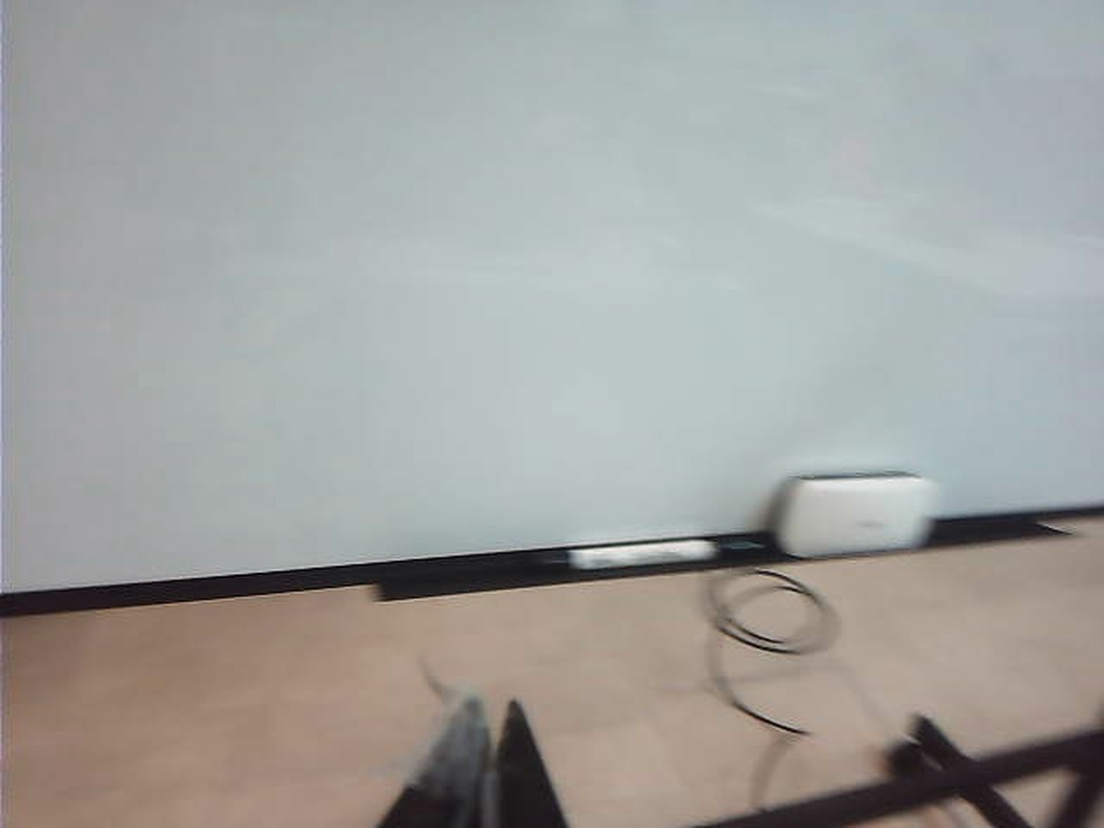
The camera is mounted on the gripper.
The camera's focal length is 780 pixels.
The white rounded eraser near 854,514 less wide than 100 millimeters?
yep
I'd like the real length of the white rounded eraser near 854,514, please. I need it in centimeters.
about 13.2 centimeters
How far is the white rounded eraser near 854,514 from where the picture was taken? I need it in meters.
about 0.594 meters
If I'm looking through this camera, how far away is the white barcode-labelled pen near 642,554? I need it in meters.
about 0.565 meters
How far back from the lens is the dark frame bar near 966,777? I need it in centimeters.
about 86.5 centimeters
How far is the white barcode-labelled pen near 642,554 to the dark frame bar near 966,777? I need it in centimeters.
about 57.2 centimeters
